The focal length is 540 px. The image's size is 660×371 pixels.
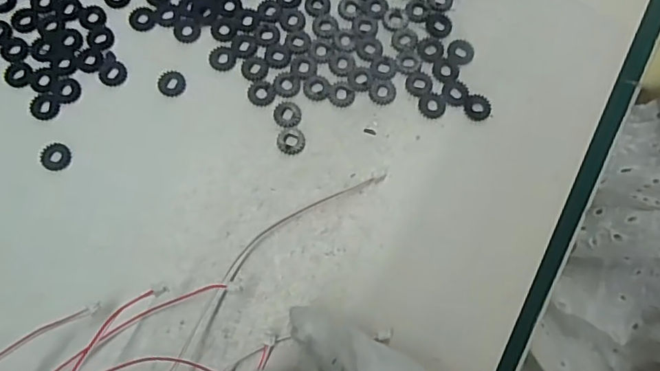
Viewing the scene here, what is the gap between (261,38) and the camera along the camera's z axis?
0.718ft

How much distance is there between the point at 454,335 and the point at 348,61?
0.113 meters

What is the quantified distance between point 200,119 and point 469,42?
0.370 ft

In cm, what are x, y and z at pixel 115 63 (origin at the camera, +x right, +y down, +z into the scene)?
(-8.6, -4.9, 21.4)

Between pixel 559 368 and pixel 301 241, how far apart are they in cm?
19.1

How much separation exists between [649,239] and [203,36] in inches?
8.94

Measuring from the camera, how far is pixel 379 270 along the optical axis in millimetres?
196

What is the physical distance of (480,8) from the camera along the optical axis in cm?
22.4

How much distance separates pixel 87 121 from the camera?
0.208 metres

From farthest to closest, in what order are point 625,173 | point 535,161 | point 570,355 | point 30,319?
point 570,355 → point 625,173 → point 535,161 → point 30,319

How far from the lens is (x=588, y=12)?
226mm

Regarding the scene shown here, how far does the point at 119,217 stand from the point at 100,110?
0.044 metres

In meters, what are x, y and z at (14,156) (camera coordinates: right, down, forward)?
(-0.120, -0.011, 0.204)

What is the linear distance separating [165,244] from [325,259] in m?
0.059

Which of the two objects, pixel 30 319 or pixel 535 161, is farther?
pixel 535 161

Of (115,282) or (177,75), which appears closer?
(115,282)

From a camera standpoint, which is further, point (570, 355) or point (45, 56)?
point (570, 355)

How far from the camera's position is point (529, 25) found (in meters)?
0.223

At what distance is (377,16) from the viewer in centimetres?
22.2

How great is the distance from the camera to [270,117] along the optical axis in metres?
0.211

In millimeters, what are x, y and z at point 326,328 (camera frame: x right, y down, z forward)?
(-1, 44, 167)

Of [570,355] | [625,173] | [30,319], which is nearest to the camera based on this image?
[30,319]

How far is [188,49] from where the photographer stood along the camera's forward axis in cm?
21.8
